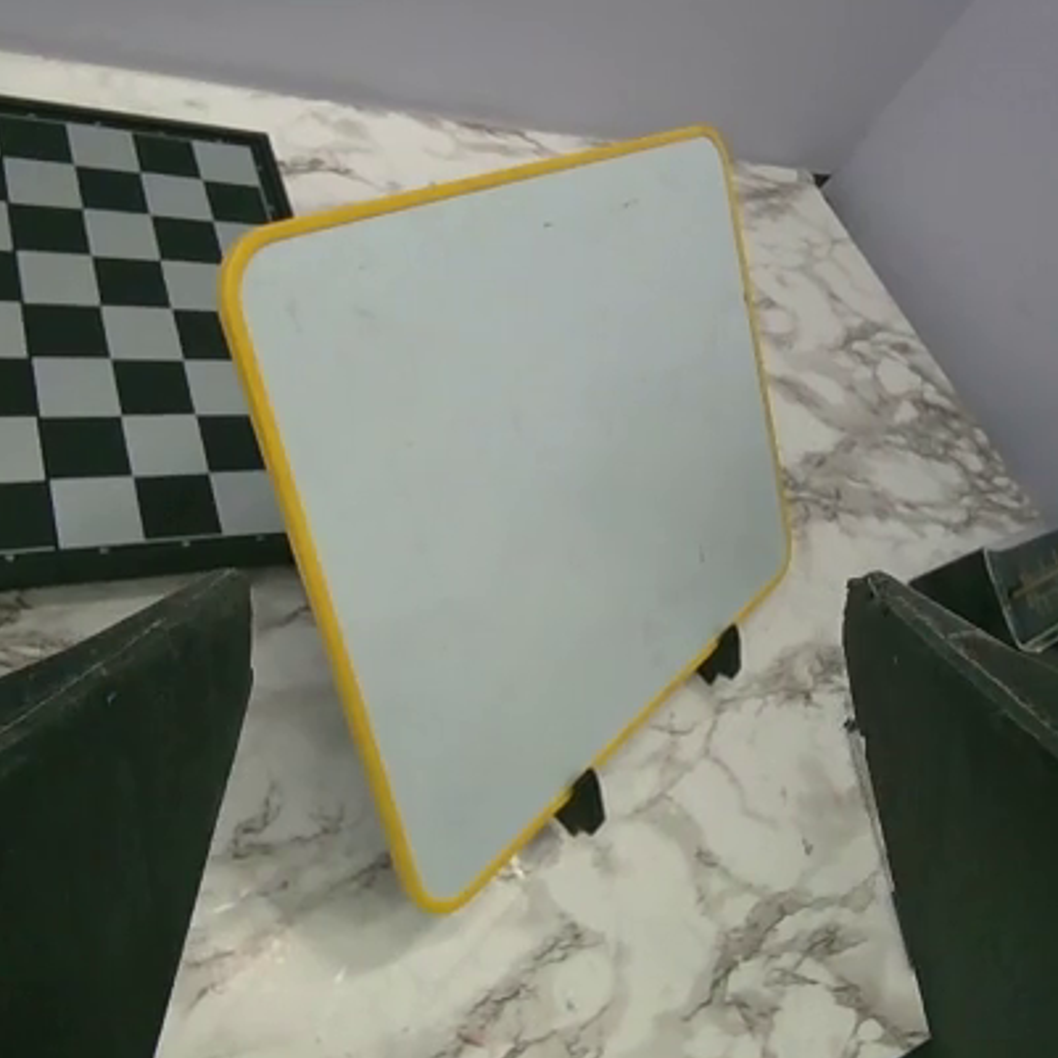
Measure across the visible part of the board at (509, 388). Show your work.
Physical size: about 27.5 cm
Edges: (462, 184), (597, 764)
Size in pixels = sqrt((597 - 462)^2 + (764 - 184)^2) = 596 px
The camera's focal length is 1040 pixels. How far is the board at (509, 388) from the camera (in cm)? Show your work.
Distance = focal length * physical size / size in pixels = 1040 * 27.5 / 596 = 48.0 cm
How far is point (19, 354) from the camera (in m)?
0.496
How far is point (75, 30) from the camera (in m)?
0.653
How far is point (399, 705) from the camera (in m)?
0.397
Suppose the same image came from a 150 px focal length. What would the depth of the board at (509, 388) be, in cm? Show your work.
Distance = focal length * physical size / size in pixels = 150 * 27.5 / 596 = 6.9 cm
